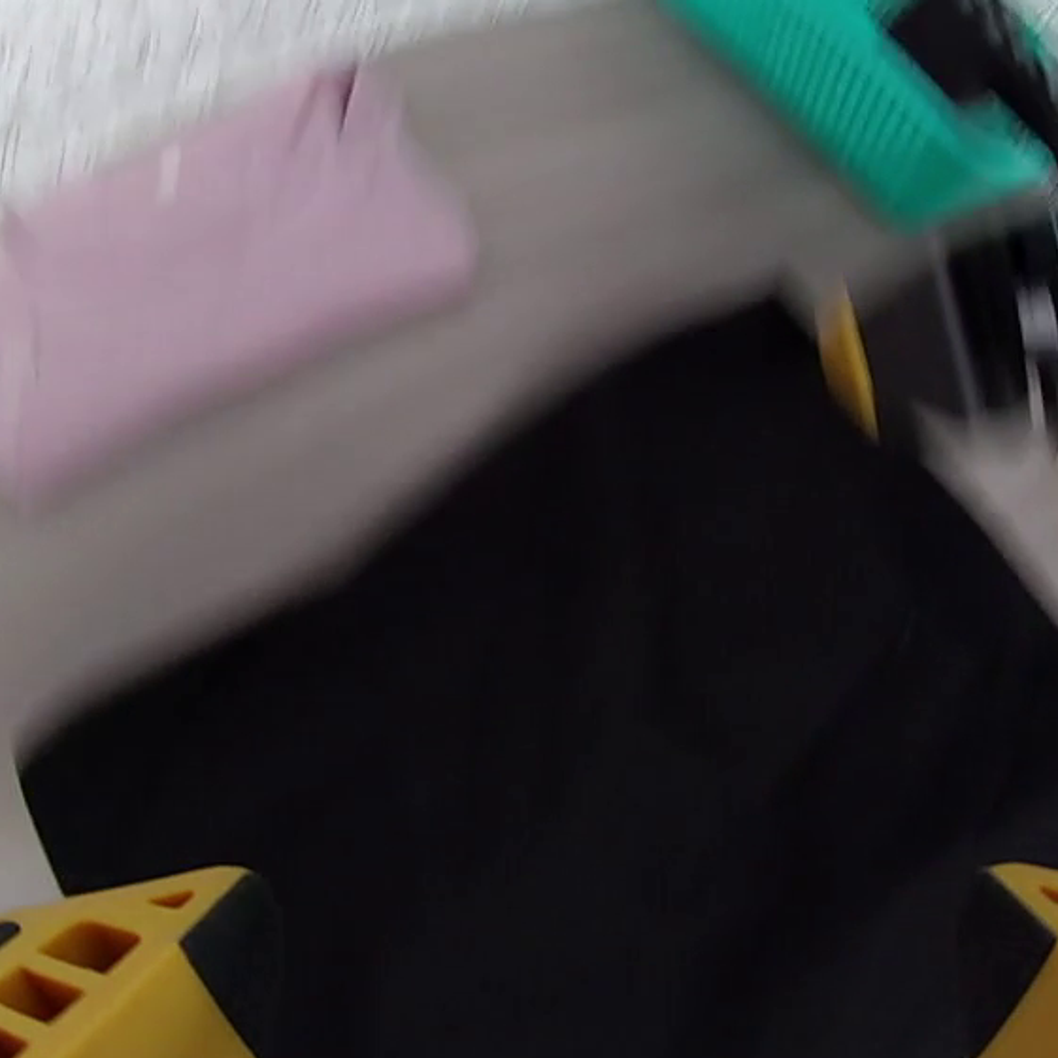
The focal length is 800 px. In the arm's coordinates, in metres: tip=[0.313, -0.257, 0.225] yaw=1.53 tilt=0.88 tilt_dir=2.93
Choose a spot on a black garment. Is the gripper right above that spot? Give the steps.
Black garment: at (621, 794)
Going straight down, the gripper lands at: (482, 882)
Gap right in the image ≈ 0.056 m
Gap up in the image ≈ 0.037 m
Image right, in the arm's axes = (cos(yaw), sin(yaw)) = (cos(1.53), sin(1.53)) = (0.041, 0.999)
Image up, in the arm's axes = (-sin(yaw), cos(yaw)) = (-0.999, 0.041)
Move = gap right × image right + gap up × image up = 0.056 × (0.041, 0.999) + 0.037 × (-0.999, 0.041) = (-0.035, 0.057) m
Goal = tip + move = (0.313, -0.257) + (-0.035, 0.057) = (0.278, -0.200) m
Distance to move = √((-0.035)² + 0.057²) = 0.067 m
Lined up (within 0.02 m)? 0.067 ≥ 0.02, so no
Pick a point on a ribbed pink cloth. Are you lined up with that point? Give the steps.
Ribbed pink cloth: at (280, 232)
Going straight down, the gripper lands at: (482, 882)
Gap right in the image ≈ -0.129 m
Gap up in the image ≈ 0.304 m
Image right, in the arm's axes = (cos(yaw), sin(yaw)) = (cos(1.53), sin(1.53)) = (0.041, 0.999)
Image up, in the arm's axes = (-sin(yaw), cos(yaw)) = (-0.999, 0.041)
Move = gap right × image right + gap up × image up = -0.129 × (0.041, 0.999) + 0.304 × (-0.999, 0.041) = (-0.309, -0.116) m
Goal = tip + move = (0.313, -0.257) + (-0.309, -0.116) = (0.004, -0.373) m
Distance to move = √((-0.309)² + (-0.116)²) = 0.330 m
Lined up (within 0.02 m)? 0.330 ≥ 0.02, so no
